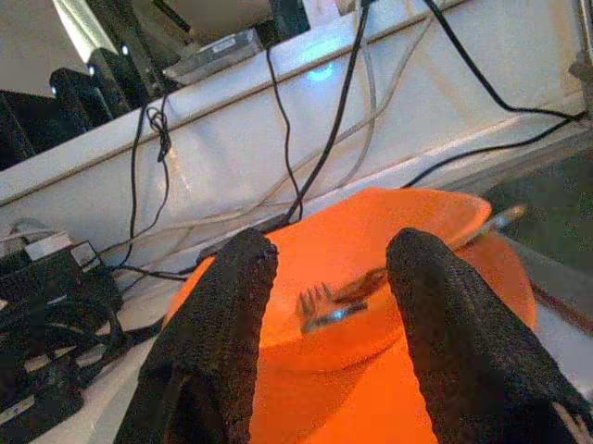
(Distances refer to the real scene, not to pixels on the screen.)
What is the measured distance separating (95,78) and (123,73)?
4.0cm

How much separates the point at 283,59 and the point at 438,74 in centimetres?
20.2

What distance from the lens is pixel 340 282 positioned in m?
0.277

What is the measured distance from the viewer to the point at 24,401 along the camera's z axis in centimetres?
28.1

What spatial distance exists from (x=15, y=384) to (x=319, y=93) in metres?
0.432

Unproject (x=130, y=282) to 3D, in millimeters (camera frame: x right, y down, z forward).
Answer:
(-243, 85, 527)

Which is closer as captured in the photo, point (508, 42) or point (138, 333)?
point (138, 333)

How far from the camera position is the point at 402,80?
480 mm

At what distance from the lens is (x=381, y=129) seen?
498mm

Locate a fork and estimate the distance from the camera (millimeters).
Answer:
[335,298], 258 millimeters

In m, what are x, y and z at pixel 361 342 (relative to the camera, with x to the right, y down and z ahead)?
(0.029, 0.058, 0.180)

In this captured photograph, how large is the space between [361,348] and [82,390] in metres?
0.261

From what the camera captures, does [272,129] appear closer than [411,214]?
No

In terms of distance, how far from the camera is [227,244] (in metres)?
0.094

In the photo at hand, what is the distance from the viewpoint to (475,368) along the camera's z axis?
0.061 metres

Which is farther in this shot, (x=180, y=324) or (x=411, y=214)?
(x=411, y=214)

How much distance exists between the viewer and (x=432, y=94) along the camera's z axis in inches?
19.23

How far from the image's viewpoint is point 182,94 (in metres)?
0.481
